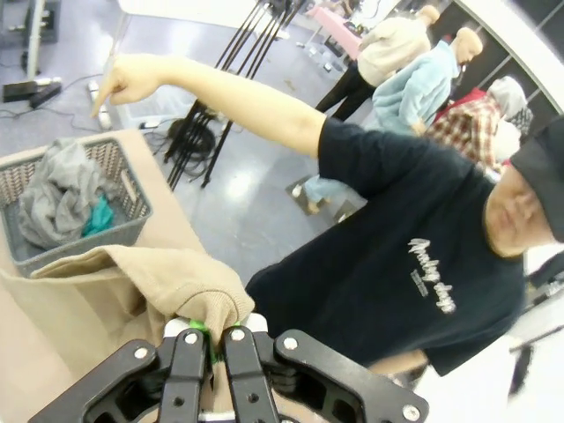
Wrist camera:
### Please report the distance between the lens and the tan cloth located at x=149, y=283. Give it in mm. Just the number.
129

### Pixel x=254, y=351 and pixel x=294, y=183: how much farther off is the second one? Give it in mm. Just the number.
2122

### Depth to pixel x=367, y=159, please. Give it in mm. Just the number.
424

